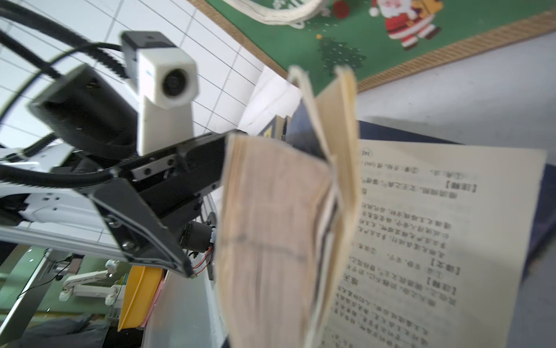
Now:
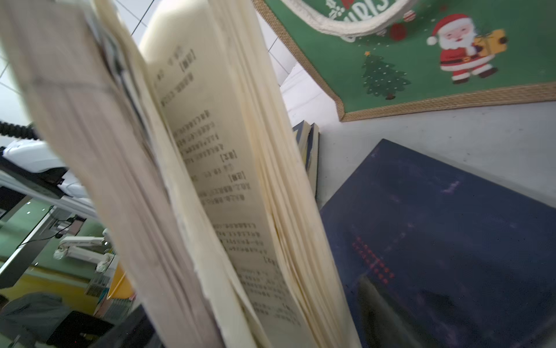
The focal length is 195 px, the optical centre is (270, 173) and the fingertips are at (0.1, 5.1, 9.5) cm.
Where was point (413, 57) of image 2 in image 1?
[362, 32]
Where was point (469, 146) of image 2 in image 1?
[427, 108]
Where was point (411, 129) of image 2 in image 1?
[374, 103]
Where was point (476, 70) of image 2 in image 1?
[421, 33]
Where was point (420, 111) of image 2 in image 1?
[380, 83]
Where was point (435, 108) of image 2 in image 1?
[392, 77]
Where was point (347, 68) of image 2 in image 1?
[304, 54]
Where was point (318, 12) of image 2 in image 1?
[260, 5]
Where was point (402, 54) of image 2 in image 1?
[351, 30]
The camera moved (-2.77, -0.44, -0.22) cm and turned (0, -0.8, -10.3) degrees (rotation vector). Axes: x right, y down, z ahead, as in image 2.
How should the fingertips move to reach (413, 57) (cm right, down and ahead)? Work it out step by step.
In image 1: (362, 32)
Lens distortion: small, but non-square pixels can throw off triangulation
Estimated depth ~ 19.7 cm
Right of the camera ~ 14.6 cm
Down from the camera ~ -10.9 cm
From the fingertips = (right, down, depth) - fingertips = (14.6, -10.9, 19.7) - (0.1, 5.1, 9.5) = (14.5, -16.0, 10.2) cm
Between the fingers? no
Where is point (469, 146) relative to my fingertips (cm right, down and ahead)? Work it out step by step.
In image 1: (427, 108)
Lens distortion: small
Without the rotation = (427, 108) rotated by (0, 0.8, 10.3) degrees = (441, 137)
Parallax in x = 441 - 469 = -28 px
Pixels from centre = 441 - 270 = 171 px
Depth = (focal length * move right - pixels from centre * move ahead) / parallax = (195 * (-2.77) - 171 * (-0.22)) / (-28) = (-540.15 - (-37.62)) / (-28) = -502.53 / (-28) = 17.9 cm
Right of the camera ~ 18.4 cm
Down from the camera ~ -2.4 cm
From the fingertips = (right, down, depth) - fingertips = (18.4, -2.4, 17.9) - (0.1, 5.1, 9.5) = (18.3, -7.5, 8.4) cm
Between the fingers? no
